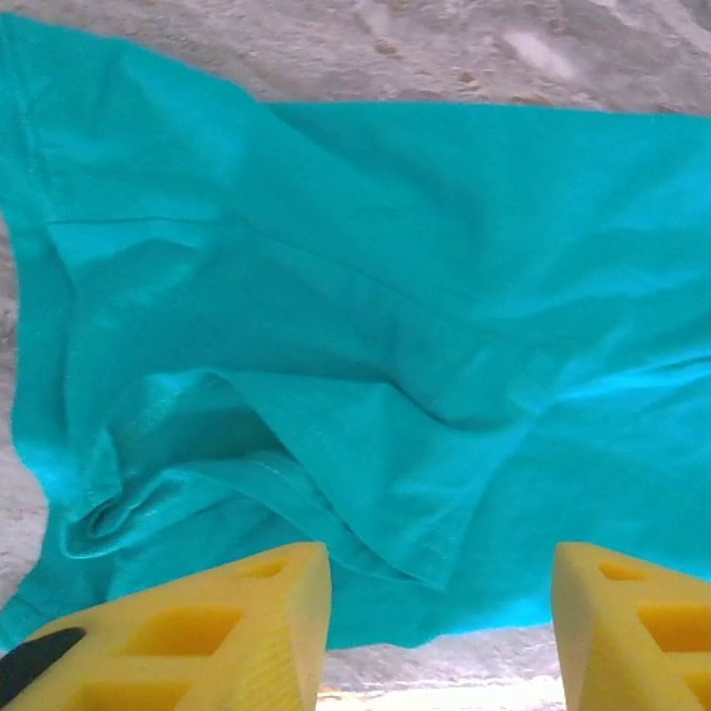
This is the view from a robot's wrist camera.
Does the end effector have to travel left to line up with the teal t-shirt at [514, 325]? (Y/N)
N
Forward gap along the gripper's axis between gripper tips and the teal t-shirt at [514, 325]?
0.111m
